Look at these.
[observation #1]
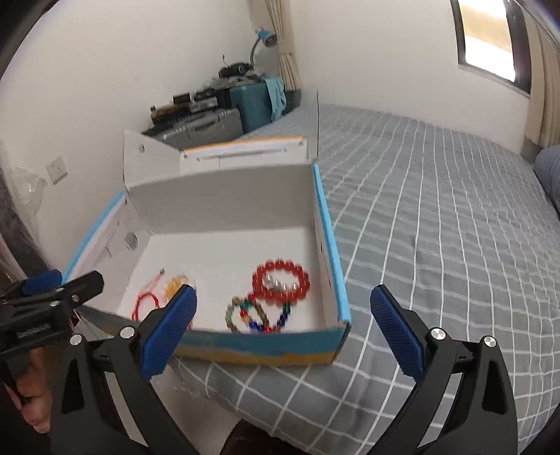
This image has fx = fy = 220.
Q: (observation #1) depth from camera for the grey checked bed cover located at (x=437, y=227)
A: Seen from the camera, the grey checked bed cover located at (x=437, y=227) lies at a depth of 34.6 centimeters.
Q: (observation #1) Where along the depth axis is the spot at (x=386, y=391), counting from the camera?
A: Measured from the camera, the spot at (x=386, y=391) is 15.7 centimeters away.
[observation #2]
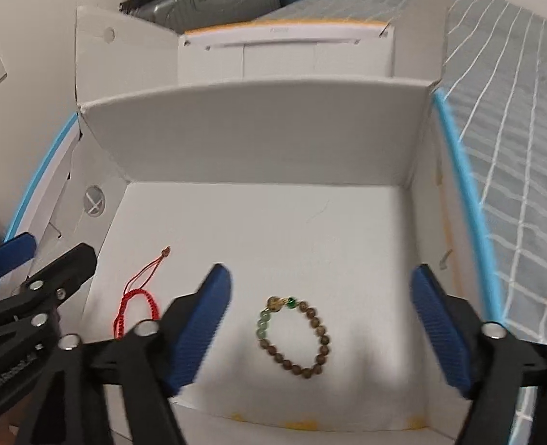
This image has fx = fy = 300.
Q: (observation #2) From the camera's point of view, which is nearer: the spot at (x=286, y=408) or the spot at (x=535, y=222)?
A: Of the spot at (x=286, y=408) and the spot at (x=535, y=222), the camera is closer to the spot at (x=286, y=408).
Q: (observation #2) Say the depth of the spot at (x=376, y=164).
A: The photo places the spot at (x=376, y=164) at a depth of 25.0 centimeters.
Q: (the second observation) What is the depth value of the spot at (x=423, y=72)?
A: The z-distance from the camera to the spot at (x=423, y=72) is 20.7 centimeters.
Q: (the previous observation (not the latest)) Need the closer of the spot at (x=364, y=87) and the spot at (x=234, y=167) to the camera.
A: Of the spot at (x=364, y=87) and the spot at (x=234, y=167), the lower depth value goes to the spot at (x=234, y=167).
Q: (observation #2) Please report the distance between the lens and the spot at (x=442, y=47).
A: The spot at (x=442, y=47) has a depth from the camera of 16.0 centimeters.
